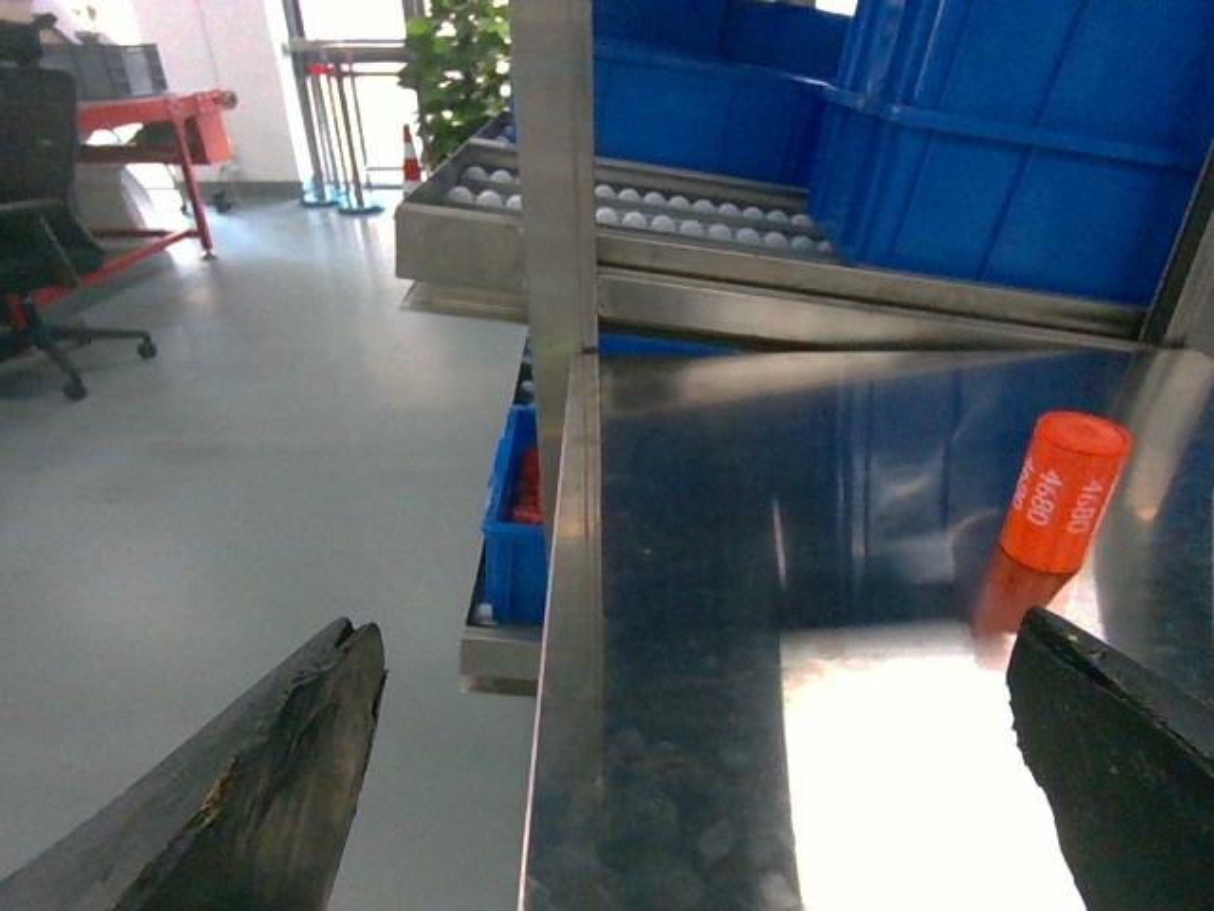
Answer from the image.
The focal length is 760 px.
Estimate the actual length of the capacitor. Give it in cm.

About 9.3 centimetres.

Let me know the depth of the capacitor. Give it in cm.

About 41.4 centimetres.

